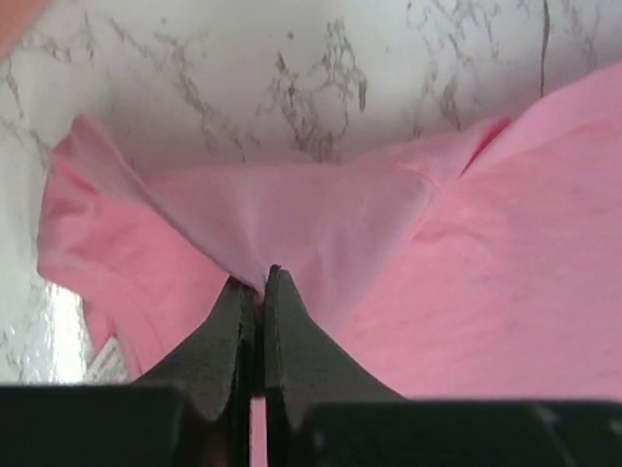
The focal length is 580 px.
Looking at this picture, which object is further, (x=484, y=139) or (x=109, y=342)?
(x=484, y=139)

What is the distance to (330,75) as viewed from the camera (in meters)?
0.374

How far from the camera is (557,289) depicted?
16.97 inches

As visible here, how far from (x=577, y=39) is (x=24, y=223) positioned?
0.394 meters

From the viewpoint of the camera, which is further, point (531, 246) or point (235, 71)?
point (531, 246)

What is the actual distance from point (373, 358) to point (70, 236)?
21.4 centimetres

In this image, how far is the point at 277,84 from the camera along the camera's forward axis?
36.5 cm

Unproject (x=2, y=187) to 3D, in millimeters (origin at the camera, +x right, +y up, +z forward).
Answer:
(-182, 27, 326)

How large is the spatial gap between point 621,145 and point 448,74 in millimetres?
140

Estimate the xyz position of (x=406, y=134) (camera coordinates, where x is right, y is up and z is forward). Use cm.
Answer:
(6.3, 6.7, 39.2)

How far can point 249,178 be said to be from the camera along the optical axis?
0.347 metres

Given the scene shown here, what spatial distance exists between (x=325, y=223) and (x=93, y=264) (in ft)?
0.464

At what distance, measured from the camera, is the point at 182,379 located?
80mm

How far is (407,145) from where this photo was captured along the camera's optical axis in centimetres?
38.9

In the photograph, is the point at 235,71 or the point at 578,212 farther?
the point at 578,212

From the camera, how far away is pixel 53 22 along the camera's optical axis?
0.324m

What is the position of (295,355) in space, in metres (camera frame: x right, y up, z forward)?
(-0.003, -0.019, 0.090)

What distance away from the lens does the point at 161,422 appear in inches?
1.40

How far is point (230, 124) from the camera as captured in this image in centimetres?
35.9

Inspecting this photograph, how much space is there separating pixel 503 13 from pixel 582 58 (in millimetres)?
71

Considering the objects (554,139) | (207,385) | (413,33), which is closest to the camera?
(207,385)

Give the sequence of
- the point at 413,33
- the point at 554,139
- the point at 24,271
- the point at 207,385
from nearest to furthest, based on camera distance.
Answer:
the point at 207,385
the point at 24,271
the point at 413,33
the point at 554,139

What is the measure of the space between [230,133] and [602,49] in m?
0.278
